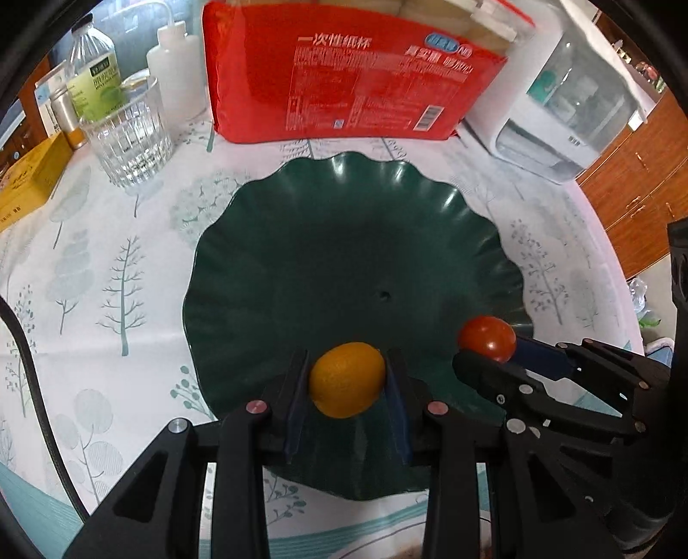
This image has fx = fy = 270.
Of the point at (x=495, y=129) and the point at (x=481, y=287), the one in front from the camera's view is the point at (x=481, y=287).
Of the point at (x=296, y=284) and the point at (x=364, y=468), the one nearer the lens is the point at (x=364, y=468).
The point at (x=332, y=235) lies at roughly 18.3 centimeters from the camera.
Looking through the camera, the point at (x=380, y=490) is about 11.3 centimeters away.
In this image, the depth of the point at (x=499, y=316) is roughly 17.9 centimeters.
